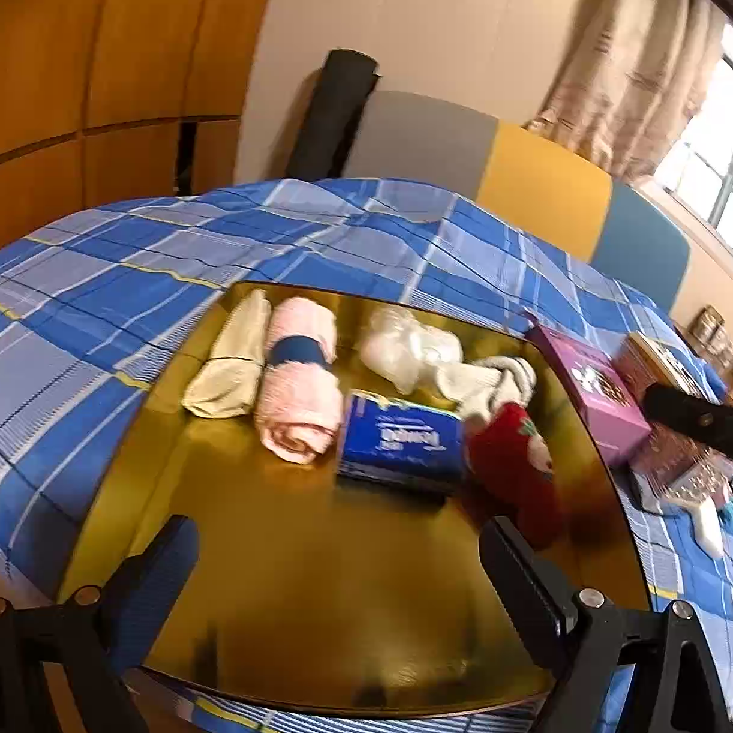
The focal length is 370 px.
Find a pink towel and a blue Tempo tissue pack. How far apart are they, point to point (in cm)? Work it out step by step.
Pink towel: at (299, 399), depth ≈ 21.0 cm
Blue Tempo tissue pack: at (399, 442), depth ≈ 20.9 cm
Offset across the image ≈ 6.2 cm
Depth offset = 21.0 - 20.9 = 0.1 cm
Total distance = sqrt(offset across the image^2 + depth offset^2) = sqrt(6.2^2 + 0.1^2) = 6.2 cm
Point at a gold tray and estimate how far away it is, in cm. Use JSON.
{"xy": [336, 597], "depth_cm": 17.1}
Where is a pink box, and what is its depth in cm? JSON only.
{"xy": [616, 423], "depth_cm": 24.5}
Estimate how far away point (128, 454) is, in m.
0.157
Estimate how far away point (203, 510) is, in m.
0.192
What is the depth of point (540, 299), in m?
0.589
